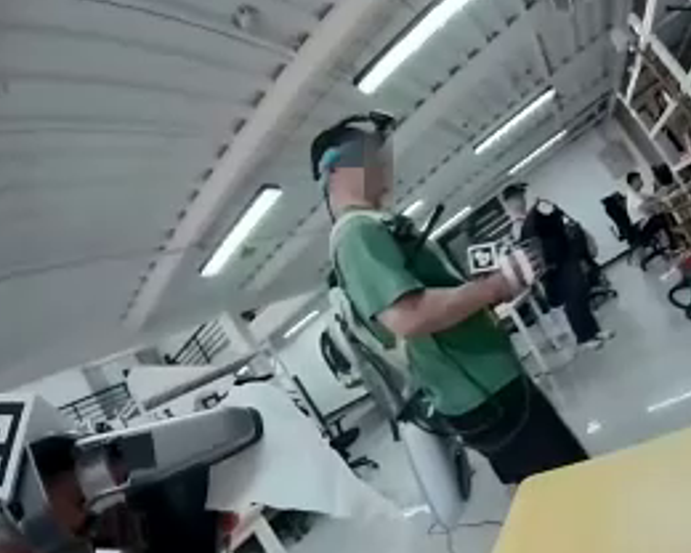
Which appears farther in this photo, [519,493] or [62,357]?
[62,357]

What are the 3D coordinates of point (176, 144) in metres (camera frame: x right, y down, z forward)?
(-1.102, -0.921, 2.594)

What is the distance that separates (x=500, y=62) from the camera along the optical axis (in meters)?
4.086

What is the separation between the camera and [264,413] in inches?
8.43

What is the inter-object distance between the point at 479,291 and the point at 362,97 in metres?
2.943

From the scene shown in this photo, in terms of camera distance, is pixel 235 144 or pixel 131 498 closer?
pixel 131 498

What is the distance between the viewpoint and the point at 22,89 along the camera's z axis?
1.538 meters

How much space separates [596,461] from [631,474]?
0.250 ft

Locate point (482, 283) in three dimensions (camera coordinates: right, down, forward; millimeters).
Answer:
(324, 9, 954)

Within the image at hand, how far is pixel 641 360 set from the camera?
2.581 meters

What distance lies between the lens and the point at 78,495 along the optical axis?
16.8 centimetres

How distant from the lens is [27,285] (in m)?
2.592

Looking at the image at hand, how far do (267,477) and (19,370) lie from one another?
4.351 m

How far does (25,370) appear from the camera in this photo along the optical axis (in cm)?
316.5

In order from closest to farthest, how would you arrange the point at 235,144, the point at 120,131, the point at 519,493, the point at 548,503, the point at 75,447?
1. the point at 75,447
2. the point at 548,503
3. the point at 519,493
4. the point at 120,131
5. the point at 235,144

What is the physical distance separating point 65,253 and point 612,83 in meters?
7.290

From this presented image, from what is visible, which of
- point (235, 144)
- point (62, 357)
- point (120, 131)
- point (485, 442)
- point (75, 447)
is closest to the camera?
point (75, 447)

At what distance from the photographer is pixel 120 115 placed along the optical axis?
2.096 m

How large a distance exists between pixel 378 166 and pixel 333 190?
150mm

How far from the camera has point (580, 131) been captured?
560.0 cm

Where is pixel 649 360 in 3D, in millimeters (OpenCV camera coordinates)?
(2159, 481, 2495)

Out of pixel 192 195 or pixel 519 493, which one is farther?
pixel 192 195

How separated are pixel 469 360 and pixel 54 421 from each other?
0.917 metres
